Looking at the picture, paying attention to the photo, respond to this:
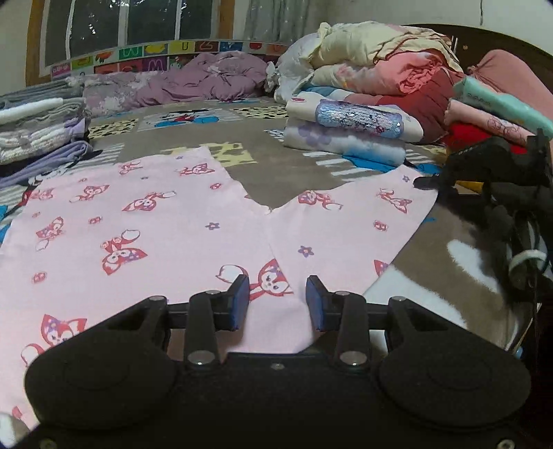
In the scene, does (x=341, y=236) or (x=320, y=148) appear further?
(x=320, y=148)

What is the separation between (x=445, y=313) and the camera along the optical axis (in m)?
0.14

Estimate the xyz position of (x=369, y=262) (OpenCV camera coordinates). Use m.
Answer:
(0.069, 0.030, 0.182)

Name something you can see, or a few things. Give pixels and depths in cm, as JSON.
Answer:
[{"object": "purple quilt", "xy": [194, 79], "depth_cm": 125.4}]

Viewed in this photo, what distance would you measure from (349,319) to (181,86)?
1.47 meters

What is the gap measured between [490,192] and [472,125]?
0.17m

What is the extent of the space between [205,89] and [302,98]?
42.76 inches

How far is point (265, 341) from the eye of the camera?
12.5 centimetres

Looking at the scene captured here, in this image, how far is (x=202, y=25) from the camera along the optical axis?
4.314 feet

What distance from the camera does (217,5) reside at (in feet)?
4.24

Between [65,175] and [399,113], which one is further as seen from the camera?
[399,113]

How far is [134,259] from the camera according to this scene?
0.17 m

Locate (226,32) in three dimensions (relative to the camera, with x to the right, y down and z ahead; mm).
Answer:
(-352, -1319, 1401)

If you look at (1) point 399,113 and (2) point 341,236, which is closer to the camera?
(2) point 341,236

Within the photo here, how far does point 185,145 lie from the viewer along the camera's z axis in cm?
42.9

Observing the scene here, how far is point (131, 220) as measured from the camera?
206 mm

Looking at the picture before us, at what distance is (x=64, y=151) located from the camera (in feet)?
1.18

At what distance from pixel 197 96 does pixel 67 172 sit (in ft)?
3.49
